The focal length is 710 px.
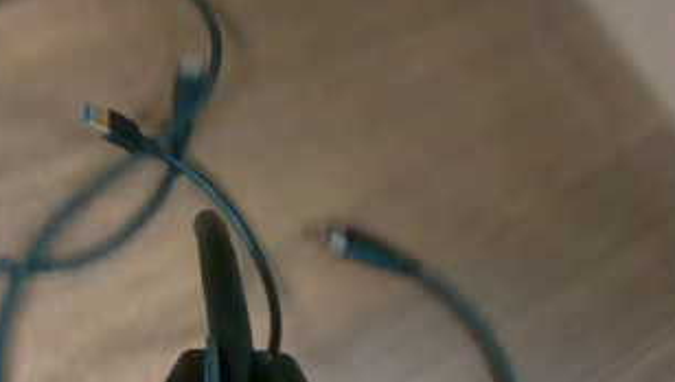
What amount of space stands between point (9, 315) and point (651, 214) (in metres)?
0.38

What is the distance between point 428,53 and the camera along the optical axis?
0.45m

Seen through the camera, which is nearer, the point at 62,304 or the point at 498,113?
the point at 62,304

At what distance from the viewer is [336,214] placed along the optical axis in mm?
389

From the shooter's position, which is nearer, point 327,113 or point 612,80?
point 327,113

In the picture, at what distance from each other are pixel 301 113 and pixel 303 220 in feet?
0.21

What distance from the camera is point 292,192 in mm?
383

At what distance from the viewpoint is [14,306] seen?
0.31m

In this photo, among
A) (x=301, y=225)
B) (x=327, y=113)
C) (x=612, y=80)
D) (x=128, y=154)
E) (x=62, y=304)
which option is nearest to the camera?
(x=62, y=304)

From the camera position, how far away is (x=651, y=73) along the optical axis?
1.678ft

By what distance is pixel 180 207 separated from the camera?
35.6cm

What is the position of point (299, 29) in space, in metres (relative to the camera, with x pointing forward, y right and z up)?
(0.419, -0.023, 0.096)

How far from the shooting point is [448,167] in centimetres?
42.7

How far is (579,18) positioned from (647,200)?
0.434 feet

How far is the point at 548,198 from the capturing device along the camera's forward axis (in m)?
0.45

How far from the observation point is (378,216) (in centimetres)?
39.8

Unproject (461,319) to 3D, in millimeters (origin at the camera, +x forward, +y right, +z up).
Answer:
(397, 64, -67)

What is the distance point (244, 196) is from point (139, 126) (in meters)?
0.07

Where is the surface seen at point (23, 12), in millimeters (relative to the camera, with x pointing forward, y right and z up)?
(356, -168, 95)

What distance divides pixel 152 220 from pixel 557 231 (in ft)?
0.78

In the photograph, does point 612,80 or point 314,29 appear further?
point 612,80

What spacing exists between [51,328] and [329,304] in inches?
5.39

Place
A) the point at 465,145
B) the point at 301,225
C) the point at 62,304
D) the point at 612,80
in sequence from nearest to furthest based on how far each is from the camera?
the point at 62,304
the point at 301,225
the point at 465,145
the point at 612,80
